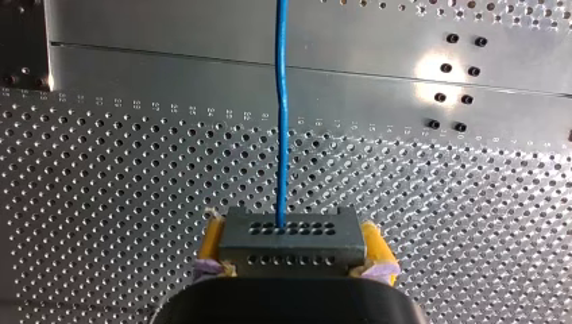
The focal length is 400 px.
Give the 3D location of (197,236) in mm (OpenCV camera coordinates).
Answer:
(-110, 77, 495)

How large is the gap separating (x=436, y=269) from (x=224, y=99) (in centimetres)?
33.0

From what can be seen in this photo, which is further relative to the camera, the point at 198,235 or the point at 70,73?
the point at 198,235

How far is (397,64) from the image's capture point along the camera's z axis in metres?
0.43

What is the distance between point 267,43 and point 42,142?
272 mm

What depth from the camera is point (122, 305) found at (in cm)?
51.9

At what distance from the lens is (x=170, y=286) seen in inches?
20.26

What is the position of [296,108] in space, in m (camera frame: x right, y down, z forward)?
(0.009, -0.071, 0.444)

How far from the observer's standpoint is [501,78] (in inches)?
17.20

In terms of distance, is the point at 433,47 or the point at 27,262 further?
the point at 27,262

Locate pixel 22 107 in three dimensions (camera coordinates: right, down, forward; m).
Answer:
(-0.287, -0.071, 0.441)

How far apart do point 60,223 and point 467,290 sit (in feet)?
1.66

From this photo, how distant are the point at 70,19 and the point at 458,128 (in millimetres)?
424

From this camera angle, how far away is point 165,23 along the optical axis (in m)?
0.42

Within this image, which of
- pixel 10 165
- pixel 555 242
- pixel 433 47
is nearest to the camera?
pixel 433 47

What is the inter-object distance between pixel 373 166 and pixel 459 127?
102 millimetres

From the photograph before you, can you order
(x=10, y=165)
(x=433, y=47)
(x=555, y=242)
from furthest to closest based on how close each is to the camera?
(x=555, y=242)
(x=10, y=165)
(x=433, y=47)

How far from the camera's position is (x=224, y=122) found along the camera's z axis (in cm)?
44.8

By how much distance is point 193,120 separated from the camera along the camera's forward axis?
17.61 inches

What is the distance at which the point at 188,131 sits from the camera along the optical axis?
45.1cm

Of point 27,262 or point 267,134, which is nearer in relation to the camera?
point 267,134

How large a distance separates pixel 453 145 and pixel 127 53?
36.8 centimetres

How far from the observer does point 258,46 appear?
42.4cm
